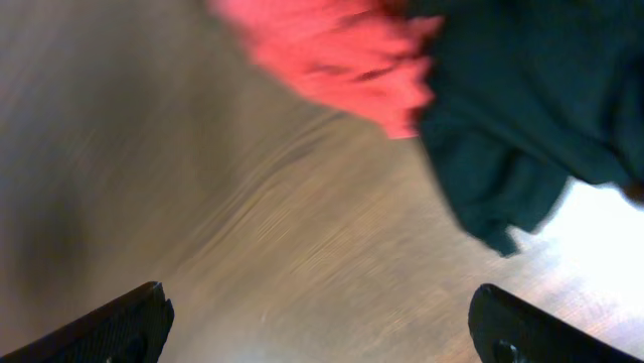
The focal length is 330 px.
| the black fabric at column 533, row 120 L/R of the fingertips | right |
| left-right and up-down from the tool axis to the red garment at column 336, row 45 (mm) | right 12, then up 61 |
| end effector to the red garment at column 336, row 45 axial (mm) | 204 |
